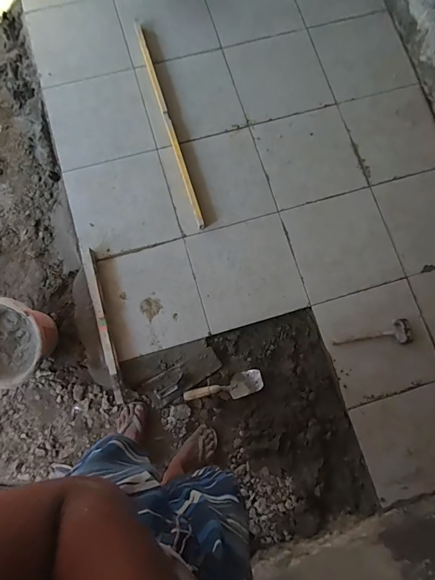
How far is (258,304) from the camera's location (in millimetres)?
1359

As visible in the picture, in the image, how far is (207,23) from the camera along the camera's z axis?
1.608 m

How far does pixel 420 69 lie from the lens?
5.137 ft

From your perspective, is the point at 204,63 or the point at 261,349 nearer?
the point at 261,349

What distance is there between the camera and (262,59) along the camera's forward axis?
1.580 meters

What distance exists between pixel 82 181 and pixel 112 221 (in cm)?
21.6

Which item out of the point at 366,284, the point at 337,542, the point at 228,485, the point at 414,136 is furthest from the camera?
the point at 414,136

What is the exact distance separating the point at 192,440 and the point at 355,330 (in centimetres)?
72.3

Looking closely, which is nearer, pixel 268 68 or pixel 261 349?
pixel 261 349

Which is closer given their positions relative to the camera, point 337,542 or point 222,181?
point 337,542

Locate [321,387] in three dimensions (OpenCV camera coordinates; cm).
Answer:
(40.4, 38.0, 136.6)

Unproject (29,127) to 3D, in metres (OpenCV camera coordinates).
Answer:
(-0.817, -0.707, 1.525)

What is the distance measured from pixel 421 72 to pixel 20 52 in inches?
70.95

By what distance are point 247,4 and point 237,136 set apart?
2.286ft

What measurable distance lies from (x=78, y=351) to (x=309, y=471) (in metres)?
0.958

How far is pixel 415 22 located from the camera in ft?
5.029

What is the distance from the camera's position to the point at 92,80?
1.549 meters

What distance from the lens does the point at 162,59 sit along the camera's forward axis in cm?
156.7

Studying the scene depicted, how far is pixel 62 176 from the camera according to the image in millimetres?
1436

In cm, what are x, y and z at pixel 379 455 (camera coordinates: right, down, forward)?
(58.0, 59.1, 125.5)

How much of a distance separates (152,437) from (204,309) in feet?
1.695

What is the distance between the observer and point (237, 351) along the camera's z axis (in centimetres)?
135.5

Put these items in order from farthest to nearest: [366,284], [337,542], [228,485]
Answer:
[366,284], [337,542], [228,485]
